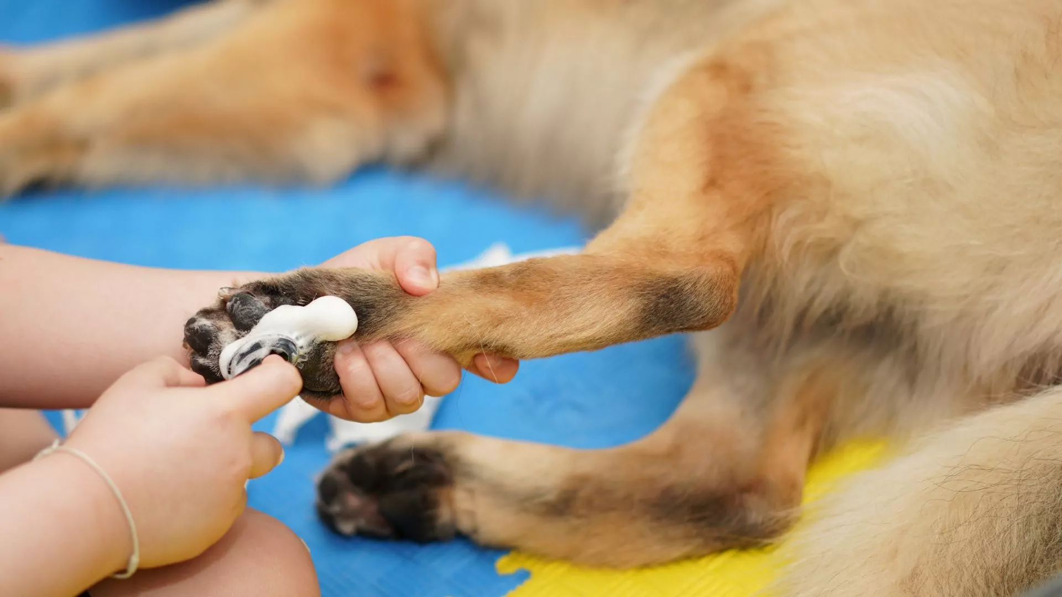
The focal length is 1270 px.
Q1. How wide is the grooming foam blob at (290, 334) from the gripper's point of view? In centimeters, please.
A1. 2.5cm

Q2. What depth would a depth sensor at the camera report for the white bracelet at (117, 494)?
1. 30.0cm
2. 49.4cm
3. 81.4cm
4. 18.2cm
A2. 2

Q3. Before I go further, how long is the white bracelet at (117, 494)?
1. 5.9cm
2. 3.0cm
3. 11.7cm
A3. 1

Q4. From the image, estimate how long the grooming foam blob at (290, 334) really is.
1. 11.0cm
2. 35.2cm
3. 6.1cm
4. 19.7cm
A4. 3

Q5. How far back from the lens is the grooming foam blob at (290, 334)?
1. 109.5cm
2. 53.9cm
A5. 2

